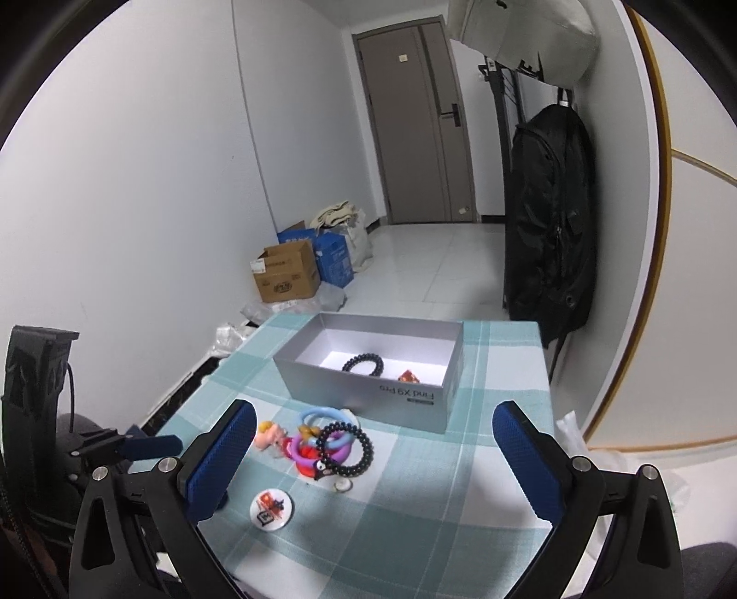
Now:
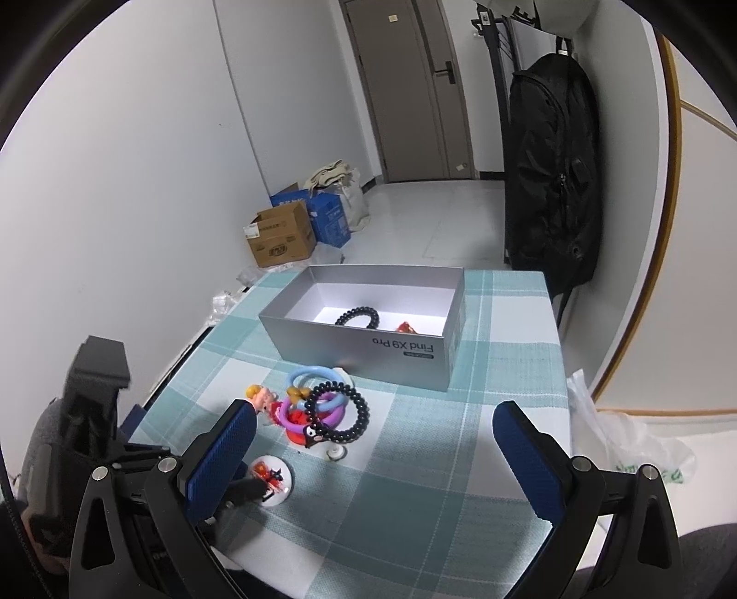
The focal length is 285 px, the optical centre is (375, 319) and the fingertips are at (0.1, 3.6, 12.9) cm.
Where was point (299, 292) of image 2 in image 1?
[309, 337]
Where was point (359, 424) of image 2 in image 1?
[365, 460]
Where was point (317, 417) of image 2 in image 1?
[327, 453]
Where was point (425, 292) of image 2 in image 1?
[427, 343]
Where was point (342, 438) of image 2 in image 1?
[349, 473]
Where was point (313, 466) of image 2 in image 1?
[320, 497]
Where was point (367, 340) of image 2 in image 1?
[374, 386]
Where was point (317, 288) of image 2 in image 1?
[326, 334]
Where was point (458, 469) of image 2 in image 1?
[452, 502]
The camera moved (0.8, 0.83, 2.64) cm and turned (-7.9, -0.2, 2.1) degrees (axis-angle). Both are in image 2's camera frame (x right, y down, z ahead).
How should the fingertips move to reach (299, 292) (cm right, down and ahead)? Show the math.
In image 1: (309, 337)
Lens distortion: too large to triangulate
Depth ≈ 32.0 cm
Right of the camera ≈ -8.8 cm
Down from the camera ≈ -3.2 cm
Offset = (right, down, depth) − fingertips = (-8.8, -3.2, 32.0) − (0.1, 3.6, 12.9) = (-8.9, -6.8, 19.1) cm
Between the fingers? no
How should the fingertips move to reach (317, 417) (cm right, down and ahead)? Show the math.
In image 1: (327, 453)
Lens distortion: too large to triangulate
Depth ≈ 21.6 cm
Right of the camera ≈ -4.7 cm
Down from the camera ≈ 7.8 cm
Offset = (right, down, depth) − fingertips = (-4.7, 7.8, 21.6) − (0.1, 3.6, 12.9) = (-4.8, 4.2, 8.7) cm
Between the fingers? no
